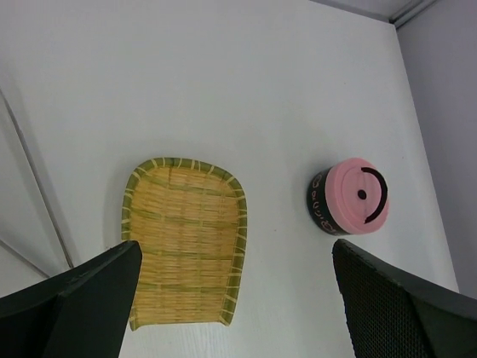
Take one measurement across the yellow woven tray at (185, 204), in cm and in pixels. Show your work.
Physical size ≈ 20.6 cm
Opposite edges: (184, 158), (184, 321)
Apparent size = 321 - 158 = 163 px
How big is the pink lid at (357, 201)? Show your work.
Physical size ≈ 11.9 cm
Opposite edges: (351, 158), (362, 233)
Apparent size = √((362 - 351)² + (233 - 158)²) = 76 px
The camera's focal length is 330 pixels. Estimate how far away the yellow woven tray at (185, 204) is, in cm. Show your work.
Depth = focal length · physical size / apparent size = 330 · 20.6 / 163 = 41.7 cm
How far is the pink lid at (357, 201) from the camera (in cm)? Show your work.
Depth = focal length · physical size / apparent size = 330 · 11.9 / 76 = 51.7 cm
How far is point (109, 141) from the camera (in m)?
0.430
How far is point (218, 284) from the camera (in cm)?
43.7
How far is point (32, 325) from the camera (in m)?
0.073
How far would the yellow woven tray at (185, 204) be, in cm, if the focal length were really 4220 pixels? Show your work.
Depth = focal length · physical size / apparent size = 4220 · 20.6 / 163 = 533.3 cm
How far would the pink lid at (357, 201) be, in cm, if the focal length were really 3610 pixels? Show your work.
Depth = focal length · physical size / apparent size = 3610 · 11.9 / 76 = 565.2 cm
